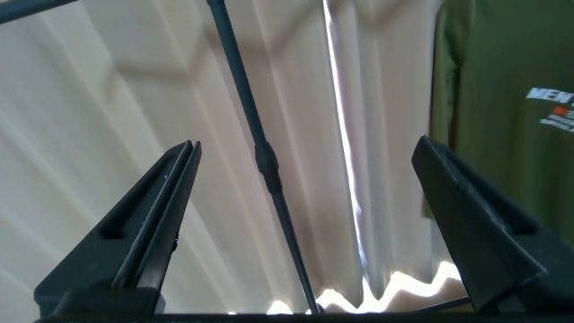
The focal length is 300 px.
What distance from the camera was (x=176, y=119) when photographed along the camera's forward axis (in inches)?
23.27

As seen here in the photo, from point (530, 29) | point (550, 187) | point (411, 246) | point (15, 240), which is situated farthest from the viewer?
point (411, 246)

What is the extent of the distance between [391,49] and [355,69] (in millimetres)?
94

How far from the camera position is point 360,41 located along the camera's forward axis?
534mm

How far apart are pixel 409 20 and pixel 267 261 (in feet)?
2.496

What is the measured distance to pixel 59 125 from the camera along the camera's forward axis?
582 mm

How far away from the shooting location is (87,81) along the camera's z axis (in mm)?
544

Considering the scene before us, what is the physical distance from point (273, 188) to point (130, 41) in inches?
13.42

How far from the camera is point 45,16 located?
19.02 inches

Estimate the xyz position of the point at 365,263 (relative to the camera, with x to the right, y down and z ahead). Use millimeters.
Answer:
(248, 320, 938)

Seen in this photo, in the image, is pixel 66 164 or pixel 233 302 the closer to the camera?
pixel 66 164

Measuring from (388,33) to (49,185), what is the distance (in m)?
0.797

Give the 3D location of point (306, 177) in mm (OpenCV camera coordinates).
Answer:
(48, 39, 747)

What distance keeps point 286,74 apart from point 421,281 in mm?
885

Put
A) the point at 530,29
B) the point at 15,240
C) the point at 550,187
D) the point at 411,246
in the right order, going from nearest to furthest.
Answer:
the point at 530,29 → the point at 550,187 → the point at 15,240 → the point at 411,246

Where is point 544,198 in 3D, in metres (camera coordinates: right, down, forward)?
(0.508, 0.074, 0.587)

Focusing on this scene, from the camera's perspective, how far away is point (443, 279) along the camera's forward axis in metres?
1.043

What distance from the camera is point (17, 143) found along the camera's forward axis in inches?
23.51

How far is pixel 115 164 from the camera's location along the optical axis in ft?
2.182

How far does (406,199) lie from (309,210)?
0.275 m

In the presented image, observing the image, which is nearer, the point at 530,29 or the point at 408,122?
the point at 530,29

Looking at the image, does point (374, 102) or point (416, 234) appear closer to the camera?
point (374, 102)

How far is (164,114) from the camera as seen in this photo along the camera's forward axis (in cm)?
57.5
